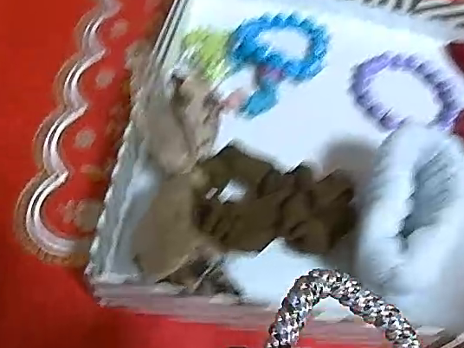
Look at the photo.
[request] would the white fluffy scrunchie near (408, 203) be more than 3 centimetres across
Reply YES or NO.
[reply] YES
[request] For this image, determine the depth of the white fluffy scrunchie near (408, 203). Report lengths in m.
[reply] The white fluffy scrunchie near (408, 203) is at a depth of 0.227 metres.
